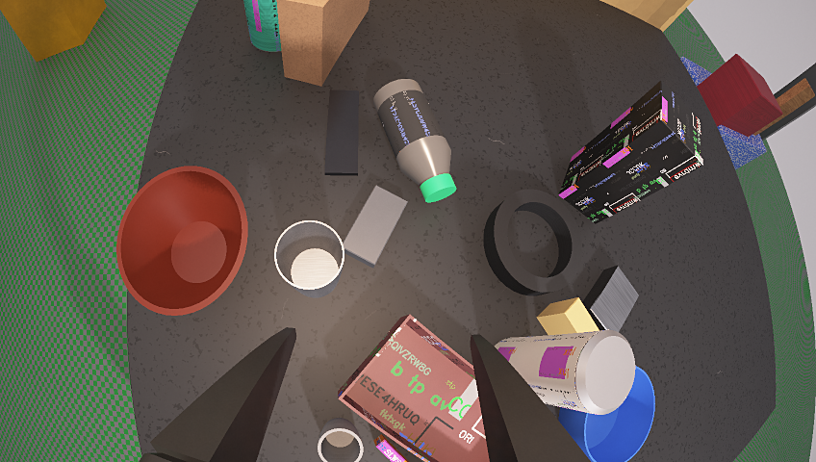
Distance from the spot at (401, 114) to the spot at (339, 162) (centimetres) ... 7.4
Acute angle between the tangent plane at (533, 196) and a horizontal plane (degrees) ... 1
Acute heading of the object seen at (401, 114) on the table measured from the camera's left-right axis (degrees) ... 69
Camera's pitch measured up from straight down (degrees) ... 21
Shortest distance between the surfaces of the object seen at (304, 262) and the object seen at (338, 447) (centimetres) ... 9.9
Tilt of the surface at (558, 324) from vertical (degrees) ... 0
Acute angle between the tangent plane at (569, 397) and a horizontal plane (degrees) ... 90
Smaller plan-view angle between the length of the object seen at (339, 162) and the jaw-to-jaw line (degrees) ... 85
